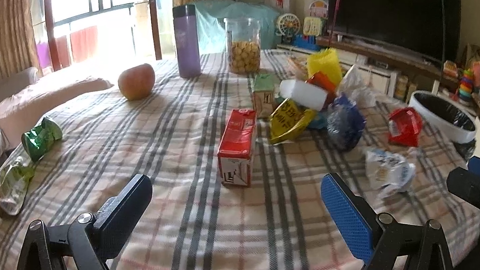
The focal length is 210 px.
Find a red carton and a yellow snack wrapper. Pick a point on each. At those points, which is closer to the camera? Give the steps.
Red carton: at (236, 150), depth: about 19.6 cm
Yellow snack wrapper: at (288, 121), depth: about 25.6 cm
Comparison: 19.6 < 25.6
Closer to the camera: red carton
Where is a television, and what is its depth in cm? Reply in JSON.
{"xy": [390, 3], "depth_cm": 106.4}
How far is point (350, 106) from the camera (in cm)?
24.0
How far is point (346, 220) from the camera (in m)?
0.074
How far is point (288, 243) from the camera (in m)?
0.146
